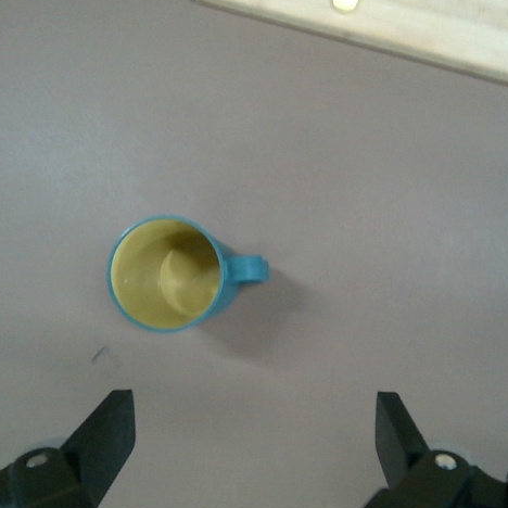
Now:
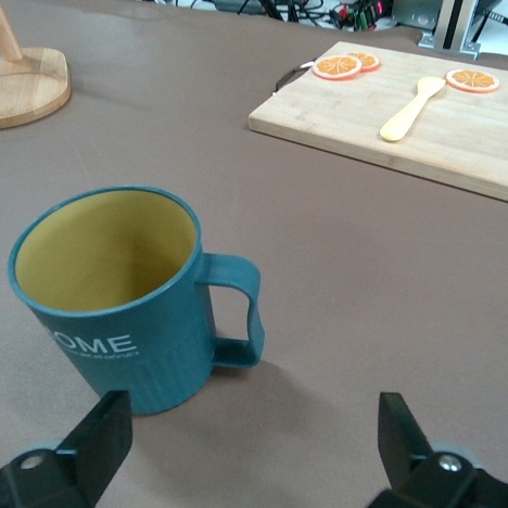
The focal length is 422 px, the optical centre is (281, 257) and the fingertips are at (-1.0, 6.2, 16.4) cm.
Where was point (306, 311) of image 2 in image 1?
[292, 221]
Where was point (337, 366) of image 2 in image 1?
[320, 262]
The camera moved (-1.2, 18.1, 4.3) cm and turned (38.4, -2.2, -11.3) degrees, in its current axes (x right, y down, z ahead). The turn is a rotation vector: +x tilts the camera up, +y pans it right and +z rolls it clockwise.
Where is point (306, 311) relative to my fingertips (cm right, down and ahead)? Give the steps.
Same point in image 1: (292, 221)
Lens distortion: small
Corrected for the turn = (292, 221) rotated by (-38.4, 2.2, 11.3) degrees = (288, 540)
Shift in y = 540 - 311 = 229 px
Pixels from centre = 540 - 257 = 283 px
Depth = (focal length * move down - pixels from centre * move ahead) / shift = (422 * 18.1 - 283 * 4.3) / 229 = (7638.2 - 1216.9) / 229 = 6421.3 / 229 = 28.0 cm
Right of the camera = (x - centre x) * depth / focal length = (306 - 281) * 28.0 / 422 = 1.7 cm
Down from the camera = (y - centre y) * depth / focal length = (311 - 257) * 28.0 / 422 = 3.6 cm
Offset = (right, down, depth) - fingertips = (1.7, 3.6, 28.0) - (-1.0, 6.2, 16.4) = (2.7, -2.6, 11.6) cm
Would the fingertips close on that exact spot? no
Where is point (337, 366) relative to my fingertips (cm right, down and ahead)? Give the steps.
Same point in image 1: (320, 262)
Lens distortion: small
Corrected for the turn = (320, 262) rotated by (-38.4, 2.2, 11.3) degrees = (314, 612)
Shift in y = 612 - 366 = 246 px
Pixels from centre = 612 - 257 = 355 px
Depth = (focal length * move down - pixels from centre * move ahead) / shift = (422 * 18.1 - 355 * 4.3) / 246 = (7638.2 - 1526.5) / 246 = 6111.7 / 246 = 24.8 cm
Right of the camera = (x - centre x) * depth / focal length = (337 - 281) * 24.8 / 422 = 3.3 cm
Down from the camera = (y - centre y) * depth / focal length = (366 - 257) * 24.8 / 422 = 6.4 cm
Offset = (right, down, depth) - fingertips = (3.3, 6.4, 24.8) - (-1.0, 6.2, 16.4) = (4.3, 0.2, 8.4) cm
Would the fingertips close on that exact spot? no
